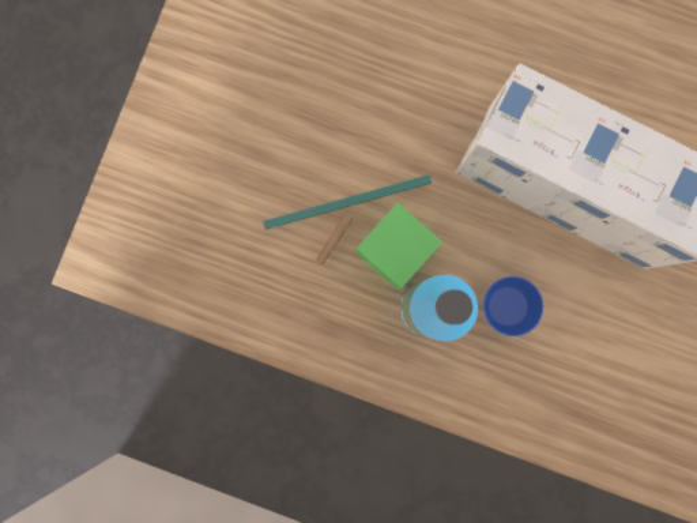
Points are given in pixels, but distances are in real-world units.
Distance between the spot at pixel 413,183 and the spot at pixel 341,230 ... 10.0 centimetres
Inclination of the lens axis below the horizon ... 85 deg
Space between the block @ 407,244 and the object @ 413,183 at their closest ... 1.8 centimetres
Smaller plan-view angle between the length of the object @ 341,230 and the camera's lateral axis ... 57 deg
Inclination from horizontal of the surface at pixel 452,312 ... 0 deg
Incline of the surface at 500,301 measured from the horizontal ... 1 deg
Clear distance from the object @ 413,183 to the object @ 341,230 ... 0.9 centimetres
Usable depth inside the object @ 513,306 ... 2.3 centimetres
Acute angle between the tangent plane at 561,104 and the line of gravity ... 90 deg
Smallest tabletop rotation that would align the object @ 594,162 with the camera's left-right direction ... 28 deg
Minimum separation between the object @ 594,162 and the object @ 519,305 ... 7.7 centimetres
